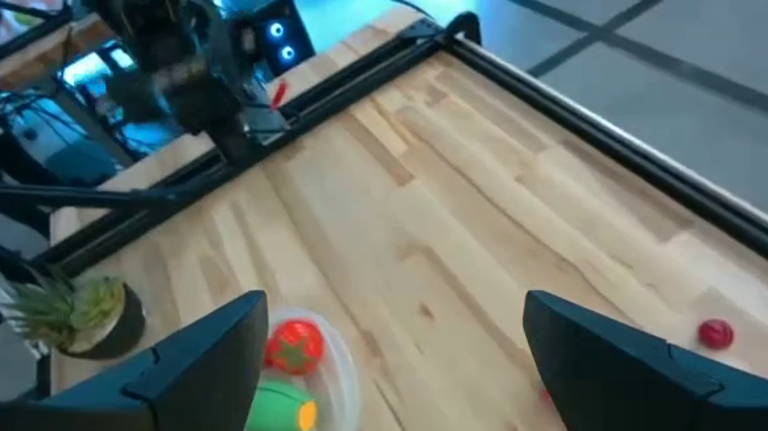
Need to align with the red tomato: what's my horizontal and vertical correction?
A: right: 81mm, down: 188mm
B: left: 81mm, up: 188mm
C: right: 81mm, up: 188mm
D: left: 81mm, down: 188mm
D
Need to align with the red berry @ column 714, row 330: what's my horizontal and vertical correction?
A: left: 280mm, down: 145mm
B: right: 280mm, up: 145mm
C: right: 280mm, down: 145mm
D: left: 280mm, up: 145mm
C
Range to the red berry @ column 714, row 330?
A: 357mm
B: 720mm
A
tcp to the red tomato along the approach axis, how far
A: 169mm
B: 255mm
B
